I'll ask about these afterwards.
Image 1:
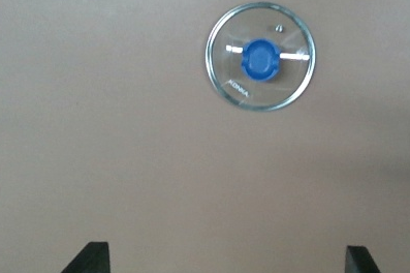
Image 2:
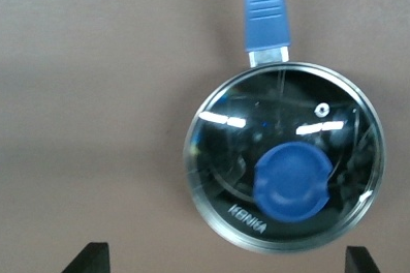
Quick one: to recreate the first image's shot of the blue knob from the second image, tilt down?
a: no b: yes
b: yes
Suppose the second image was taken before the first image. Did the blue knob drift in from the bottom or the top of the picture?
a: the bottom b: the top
a: the bottom
